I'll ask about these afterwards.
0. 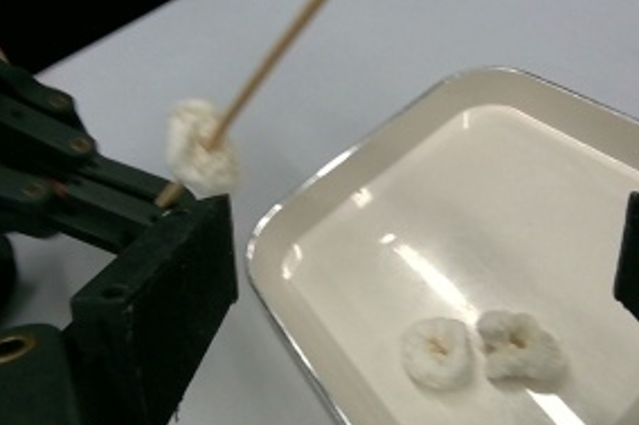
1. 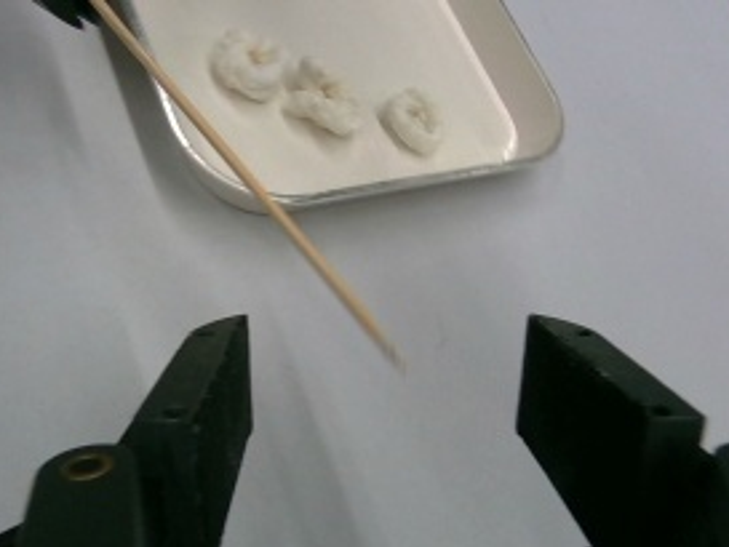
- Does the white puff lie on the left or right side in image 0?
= right
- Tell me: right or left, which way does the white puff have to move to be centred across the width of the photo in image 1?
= right
